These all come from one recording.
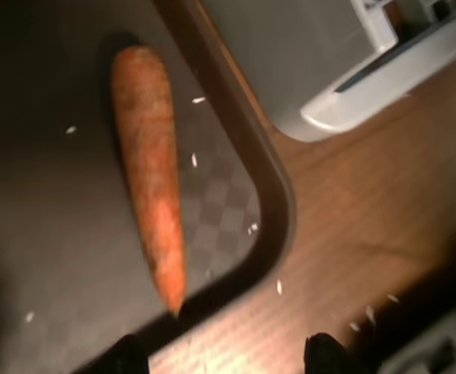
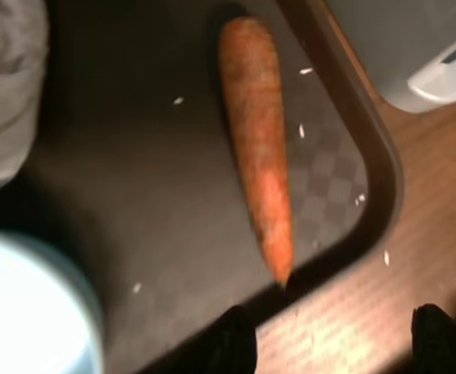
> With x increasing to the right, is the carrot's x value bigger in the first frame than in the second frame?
no
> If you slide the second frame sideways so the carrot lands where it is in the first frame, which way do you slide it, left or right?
left
